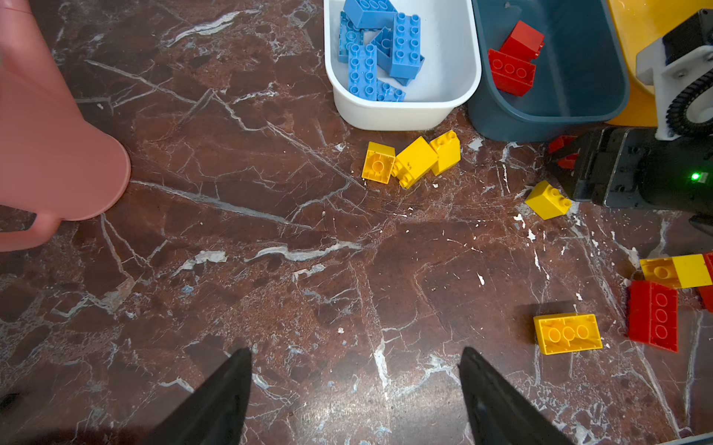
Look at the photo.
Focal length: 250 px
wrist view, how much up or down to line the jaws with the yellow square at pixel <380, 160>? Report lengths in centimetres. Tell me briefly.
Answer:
Roughly 2.0 cm up.
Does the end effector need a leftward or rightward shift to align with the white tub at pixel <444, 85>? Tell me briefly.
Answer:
Right for the white tub.
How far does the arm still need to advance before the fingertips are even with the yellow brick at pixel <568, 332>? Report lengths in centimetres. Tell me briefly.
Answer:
12.0 cm more.
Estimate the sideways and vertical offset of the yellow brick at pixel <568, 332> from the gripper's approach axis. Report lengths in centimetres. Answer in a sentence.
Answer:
The sideways and vertical offset from the gripper's axis to the yellow brick at pixel <568, 332> is 22.4 cm right and 12.7 cm down.
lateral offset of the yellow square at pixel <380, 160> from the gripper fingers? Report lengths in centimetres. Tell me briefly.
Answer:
2.9 cm right or so.
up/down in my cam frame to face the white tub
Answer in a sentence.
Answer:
Camera frame says up.
